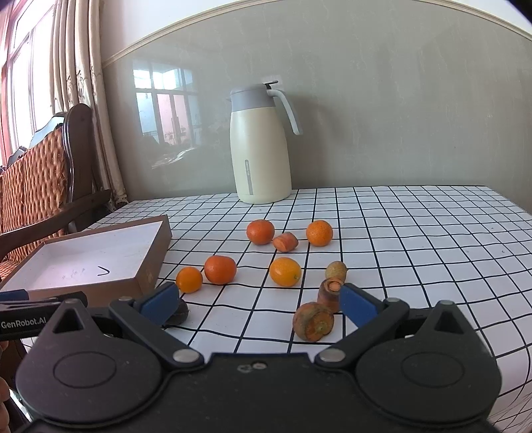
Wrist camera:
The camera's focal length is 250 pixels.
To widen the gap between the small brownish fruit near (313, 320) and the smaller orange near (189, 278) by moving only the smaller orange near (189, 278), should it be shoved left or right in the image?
left
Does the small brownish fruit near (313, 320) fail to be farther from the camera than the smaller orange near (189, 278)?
yes
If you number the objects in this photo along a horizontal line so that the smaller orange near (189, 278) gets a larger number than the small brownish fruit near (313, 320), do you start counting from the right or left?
right
